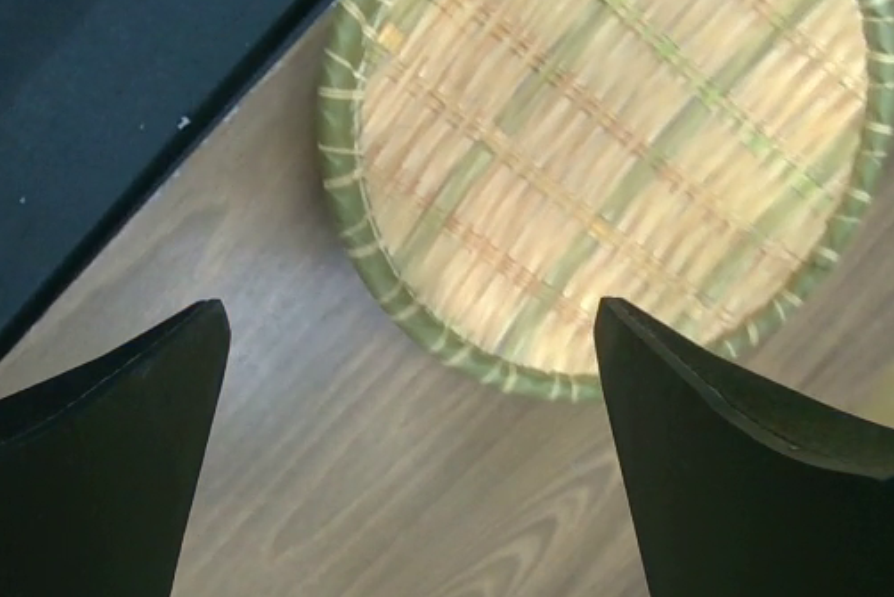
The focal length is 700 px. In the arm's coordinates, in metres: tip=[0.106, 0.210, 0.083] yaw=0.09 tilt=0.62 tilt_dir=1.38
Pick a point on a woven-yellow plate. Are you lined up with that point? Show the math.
Woven-yellow plate: pixel (611, 72)
Where the gripper would land if lowered straight down: (379, 244)
Gap right in the image ≈ 0.074 m
Gap up in the image ≈ 0.045 m
Image right, in the arm's axes = (cos(yaw), sin(yaw)) = (cos(0.09), sin(0.09)) = (0.996, 0.090)
Image up, in the arm's axes = (-sin(yaw), cos(yaw)) = (-0.090, 0.996)
Move = gap right * image right + gap up * image up = 0.074 * (0.996, 0.090) + 0.045 * (-0.090, 0.996) = (0.070, 0.051) m
Target = tip + move = (0.106, 0.210) + (0.070, 0.051) = (0.176, 0.261) m
Distance to move = sqrt(0.070^2 + 0.051^2) = 0.087 m
Lined up (within 0.02 m)? 0.087 >= 0.02, so no
